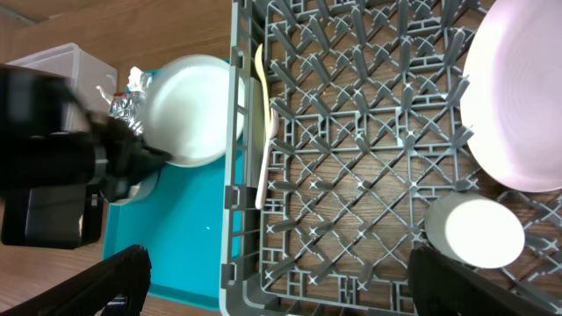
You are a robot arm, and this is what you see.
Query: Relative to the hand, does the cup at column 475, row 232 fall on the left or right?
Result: right
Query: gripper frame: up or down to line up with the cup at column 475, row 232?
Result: down
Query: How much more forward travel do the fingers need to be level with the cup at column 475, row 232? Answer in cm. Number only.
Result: 12.1
